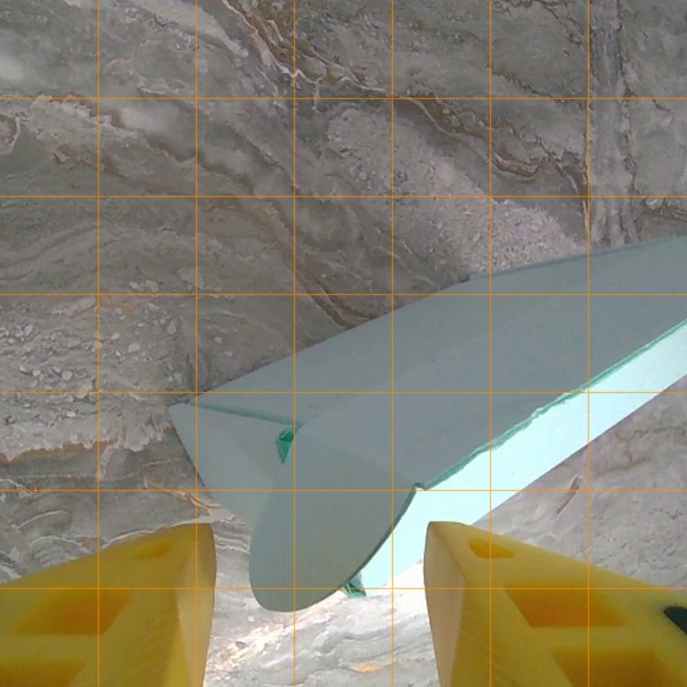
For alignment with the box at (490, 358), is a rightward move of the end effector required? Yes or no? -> yes
